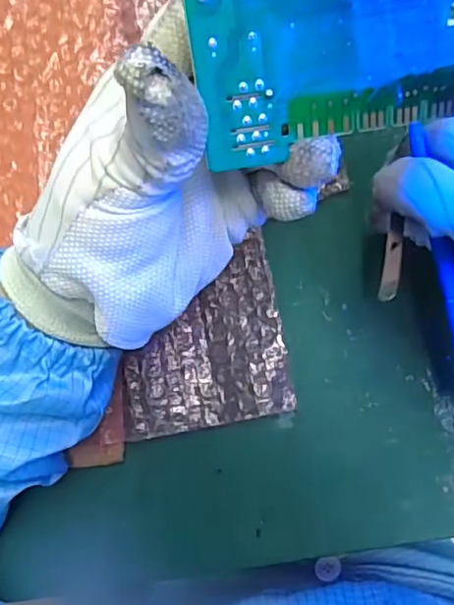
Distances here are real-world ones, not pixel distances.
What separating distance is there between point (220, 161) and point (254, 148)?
0.011 metres

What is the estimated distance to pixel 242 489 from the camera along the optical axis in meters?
0.316

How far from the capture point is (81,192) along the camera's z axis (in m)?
0.196

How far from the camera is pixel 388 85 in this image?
179mm

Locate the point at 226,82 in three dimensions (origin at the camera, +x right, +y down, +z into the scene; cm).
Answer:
(0.0, -6.6, 17.5)

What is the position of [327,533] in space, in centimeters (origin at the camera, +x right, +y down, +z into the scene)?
(5.6, 13.0, 31.6)

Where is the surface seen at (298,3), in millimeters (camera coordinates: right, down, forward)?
(21, -86, 166)

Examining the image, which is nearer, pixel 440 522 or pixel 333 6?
pixel 333 6

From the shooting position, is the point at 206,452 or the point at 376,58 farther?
the point at 206,452

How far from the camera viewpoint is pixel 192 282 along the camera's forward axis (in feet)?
0.780

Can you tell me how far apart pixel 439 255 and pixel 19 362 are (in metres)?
0.192

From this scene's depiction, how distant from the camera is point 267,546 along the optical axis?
1.035ft

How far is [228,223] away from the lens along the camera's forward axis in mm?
234

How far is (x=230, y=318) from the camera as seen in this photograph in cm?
32.2

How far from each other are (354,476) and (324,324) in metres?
0.086

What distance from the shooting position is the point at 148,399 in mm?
313

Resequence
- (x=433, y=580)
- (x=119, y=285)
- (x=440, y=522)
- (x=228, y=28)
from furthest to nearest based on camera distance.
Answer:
(x=433, y=580)
(x=440, y=522)
(x=119, y=285)
(x=228, y=28)

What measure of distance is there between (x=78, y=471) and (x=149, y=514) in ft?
0.157

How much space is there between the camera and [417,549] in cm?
44.1

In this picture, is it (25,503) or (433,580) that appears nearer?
(25,503)

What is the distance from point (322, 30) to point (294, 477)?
23.2 centimetres

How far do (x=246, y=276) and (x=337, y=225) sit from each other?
59 mm

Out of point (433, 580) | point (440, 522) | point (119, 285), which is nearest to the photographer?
point (119, 285)
